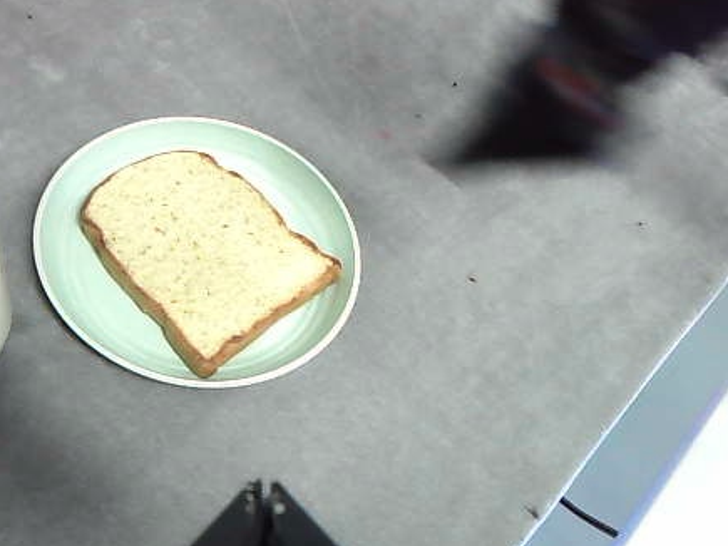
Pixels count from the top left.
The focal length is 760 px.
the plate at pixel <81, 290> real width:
0.205 metres
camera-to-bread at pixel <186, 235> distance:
0.480 metres
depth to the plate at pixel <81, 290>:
0.461 metres
